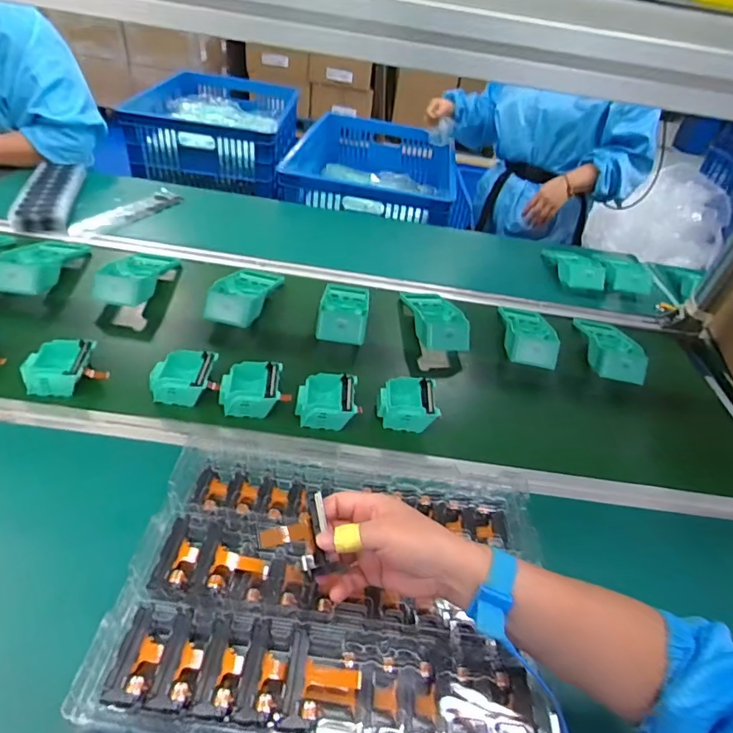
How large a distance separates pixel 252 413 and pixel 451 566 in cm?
37.0

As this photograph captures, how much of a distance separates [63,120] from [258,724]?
4.474 feet

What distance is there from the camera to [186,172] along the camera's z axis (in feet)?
5.464

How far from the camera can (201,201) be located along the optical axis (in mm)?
1234

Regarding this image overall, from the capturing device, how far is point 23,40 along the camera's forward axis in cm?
109.3

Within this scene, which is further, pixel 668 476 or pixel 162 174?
pixel 162 174

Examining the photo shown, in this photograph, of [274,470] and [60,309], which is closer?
[274,470]

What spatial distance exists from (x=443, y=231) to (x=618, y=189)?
61.5cm

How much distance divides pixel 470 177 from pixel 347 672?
5.925 feet

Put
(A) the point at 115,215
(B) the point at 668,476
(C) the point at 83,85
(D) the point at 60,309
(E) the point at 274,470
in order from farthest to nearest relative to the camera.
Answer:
(C) the point at 83,85 > (A) the point at 115,215 > (B) the point at 668,476 > (D) the point at 60,309 > (E) the point at 274,470

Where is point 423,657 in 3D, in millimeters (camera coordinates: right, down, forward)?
(51, 257, 422)

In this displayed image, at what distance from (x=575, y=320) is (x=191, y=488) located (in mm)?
827

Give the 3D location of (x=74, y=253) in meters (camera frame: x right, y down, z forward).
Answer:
(-0.535, -0.207, 0.873)

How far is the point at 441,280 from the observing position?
1355 millimetres

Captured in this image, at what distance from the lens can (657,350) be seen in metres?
0.897

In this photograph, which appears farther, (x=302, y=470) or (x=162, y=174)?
(x=162, y=174)

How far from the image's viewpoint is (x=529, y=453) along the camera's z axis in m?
0.907

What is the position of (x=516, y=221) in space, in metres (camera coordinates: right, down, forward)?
(0.492, -0.476, 1.565)

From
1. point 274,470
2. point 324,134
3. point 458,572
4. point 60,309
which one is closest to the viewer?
point 458,572

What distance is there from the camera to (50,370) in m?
0.636

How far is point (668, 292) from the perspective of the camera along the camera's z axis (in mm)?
1313

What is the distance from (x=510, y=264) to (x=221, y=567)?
3.410 ft

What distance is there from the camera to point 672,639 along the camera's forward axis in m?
0.350
